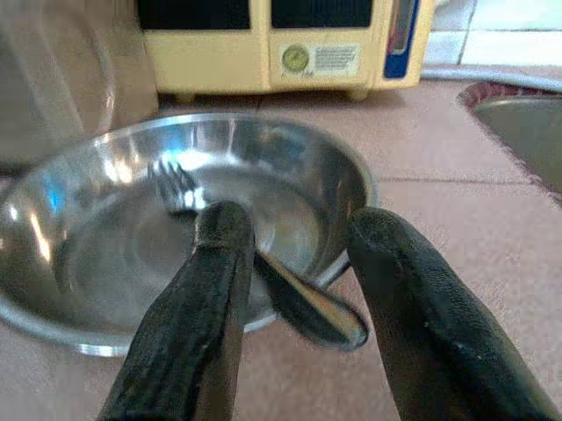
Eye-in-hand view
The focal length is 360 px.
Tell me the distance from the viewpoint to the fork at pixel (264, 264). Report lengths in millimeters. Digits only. 109
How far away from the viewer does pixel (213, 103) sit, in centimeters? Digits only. 30.5
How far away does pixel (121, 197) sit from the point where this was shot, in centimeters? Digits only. 19.3
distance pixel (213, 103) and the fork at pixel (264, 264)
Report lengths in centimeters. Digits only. 23.1
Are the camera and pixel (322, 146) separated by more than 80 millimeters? yes
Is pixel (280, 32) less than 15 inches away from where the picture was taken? yes
